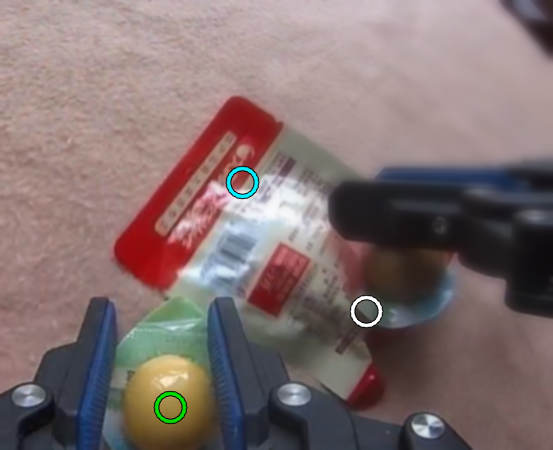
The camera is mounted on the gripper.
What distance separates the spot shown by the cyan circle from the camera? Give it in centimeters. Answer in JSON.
{"value_cm": 15.2}
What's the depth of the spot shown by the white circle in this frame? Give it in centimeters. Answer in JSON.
{"value_cm": 14.0}
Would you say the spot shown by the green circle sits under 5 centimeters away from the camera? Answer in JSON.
{"value": false}
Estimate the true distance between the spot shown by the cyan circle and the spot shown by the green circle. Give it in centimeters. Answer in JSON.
{"value_cm": 8.1}
